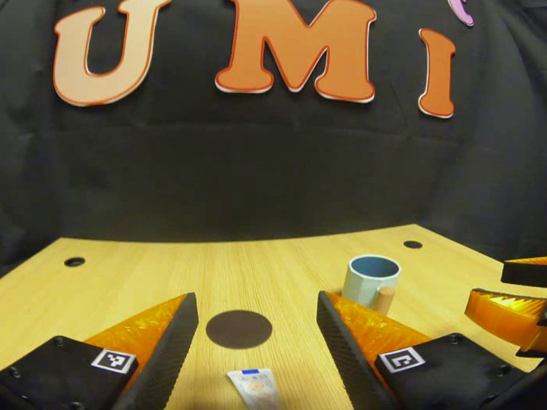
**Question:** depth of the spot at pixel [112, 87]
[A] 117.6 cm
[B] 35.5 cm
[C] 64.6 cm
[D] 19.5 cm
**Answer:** B

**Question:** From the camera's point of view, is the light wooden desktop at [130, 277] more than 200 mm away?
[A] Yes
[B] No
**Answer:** A

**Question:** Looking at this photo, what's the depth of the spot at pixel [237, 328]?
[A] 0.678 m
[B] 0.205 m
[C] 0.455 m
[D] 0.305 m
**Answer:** D

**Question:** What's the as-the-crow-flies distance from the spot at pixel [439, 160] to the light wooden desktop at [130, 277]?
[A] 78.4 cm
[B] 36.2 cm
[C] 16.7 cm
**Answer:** A

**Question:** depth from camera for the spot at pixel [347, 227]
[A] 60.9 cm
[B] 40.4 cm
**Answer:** A

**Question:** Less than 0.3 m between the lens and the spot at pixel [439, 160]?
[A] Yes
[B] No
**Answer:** B

